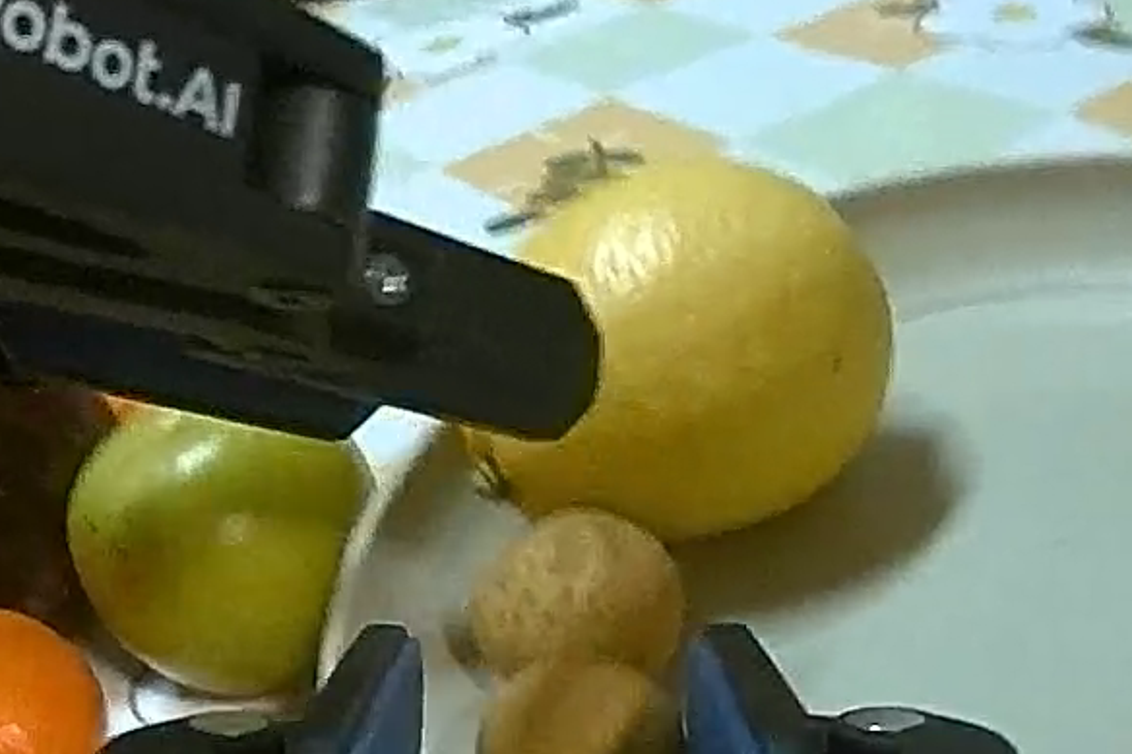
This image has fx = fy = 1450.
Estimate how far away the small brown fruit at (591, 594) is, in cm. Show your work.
Physical size ≈ 2.8 cm
Opposite edges: (470, 594), (685, 594)
Size in pixels = 685 − 470 = 215 px
Depth = focal length × physical size ÷ size in pixels = 1450 × 2.8 ÷ 215 = 18.9 cm
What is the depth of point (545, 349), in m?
0.145
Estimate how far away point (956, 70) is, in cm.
37.1
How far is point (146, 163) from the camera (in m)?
0.091
